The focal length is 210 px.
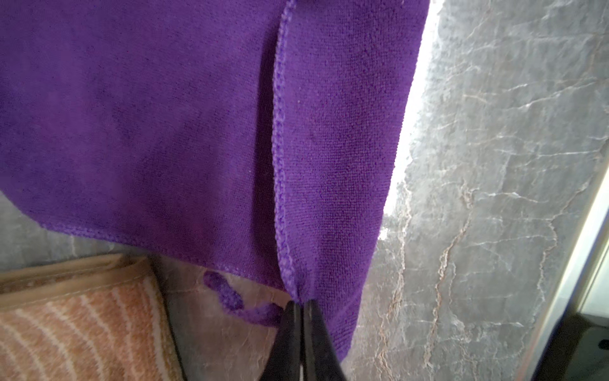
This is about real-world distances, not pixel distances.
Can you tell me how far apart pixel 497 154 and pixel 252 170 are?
13.0cm

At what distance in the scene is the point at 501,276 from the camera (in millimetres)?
126

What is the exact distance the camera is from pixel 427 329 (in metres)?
0.133

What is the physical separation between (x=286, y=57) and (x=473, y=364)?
20.3 centimetres

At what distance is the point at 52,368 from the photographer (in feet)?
0.370

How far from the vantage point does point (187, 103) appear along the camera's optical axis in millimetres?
100

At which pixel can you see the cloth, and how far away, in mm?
(165, 115), 101 mm

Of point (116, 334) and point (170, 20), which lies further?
point (116, 334)

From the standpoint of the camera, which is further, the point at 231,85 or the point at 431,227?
the point at 431,227

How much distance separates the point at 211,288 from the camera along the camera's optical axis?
0.126 meters

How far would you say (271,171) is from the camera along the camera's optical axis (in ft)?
0.351

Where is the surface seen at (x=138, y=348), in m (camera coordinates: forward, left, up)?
(0.116, 0.090, -0.082)

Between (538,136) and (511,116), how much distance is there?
18 millimetres

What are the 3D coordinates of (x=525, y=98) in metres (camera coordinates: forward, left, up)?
(0.108, -0.113, 0.043)

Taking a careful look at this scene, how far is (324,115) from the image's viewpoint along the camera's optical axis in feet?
0.337

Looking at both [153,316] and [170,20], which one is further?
[153,316]

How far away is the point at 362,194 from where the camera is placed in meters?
0.108

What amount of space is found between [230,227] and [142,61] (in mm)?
83
